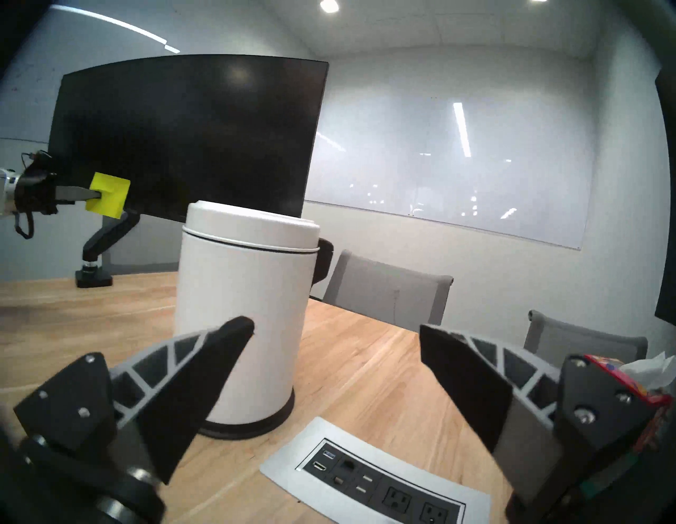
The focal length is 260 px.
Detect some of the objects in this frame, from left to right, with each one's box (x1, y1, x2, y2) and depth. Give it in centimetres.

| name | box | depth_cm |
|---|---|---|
| black monitor | [48, 55, 328, 221] | 47.8 |
| black monitor arm | [76, 210, 140, 288] | 60.4 |
| gray mesh chair | [102, 215, 184, 275] | 112.6 |
| white trash can | [175, 201, 320, 439] | 25.8 |
| whiteboard | [306, 90, 595, 249] | 195.5 |
| gray mesh chair | [323, 250, 453, 332] | 91.7 |

